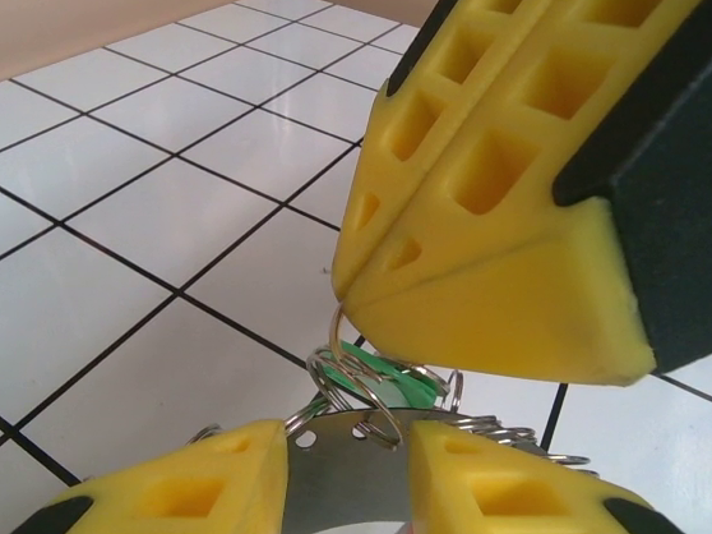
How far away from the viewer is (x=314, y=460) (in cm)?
11.9

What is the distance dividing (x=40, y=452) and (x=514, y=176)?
227 mm

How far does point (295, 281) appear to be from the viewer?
0.29 metres

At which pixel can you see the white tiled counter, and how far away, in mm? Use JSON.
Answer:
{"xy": [126, 270], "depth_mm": 285}

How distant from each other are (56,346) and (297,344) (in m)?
0.12

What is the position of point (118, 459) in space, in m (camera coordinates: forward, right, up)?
(0.209, -0.100, -0.081)

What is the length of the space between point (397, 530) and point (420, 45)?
18.3 centimetres

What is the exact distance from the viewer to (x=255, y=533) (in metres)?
0.07

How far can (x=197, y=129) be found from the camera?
1.313ft

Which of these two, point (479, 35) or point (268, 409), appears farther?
point (268, 409)

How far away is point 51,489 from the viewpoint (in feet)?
0.65

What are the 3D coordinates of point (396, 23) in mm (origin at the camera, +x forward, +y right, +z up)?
(626, 50, 304)

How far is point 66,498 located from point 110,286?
0.23 meters

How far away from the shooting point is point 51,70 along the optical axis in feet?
1.47

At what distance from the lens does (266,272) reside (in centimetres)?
29.6

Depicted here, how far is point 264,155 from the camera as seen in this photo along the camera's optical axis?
38.4 cm

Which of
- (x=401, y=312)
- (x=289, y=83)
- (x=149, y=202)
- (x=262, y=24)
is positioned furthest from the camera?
(x=262, y=24)

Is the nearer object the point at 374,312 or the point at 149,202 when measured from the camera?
the point at 374,312
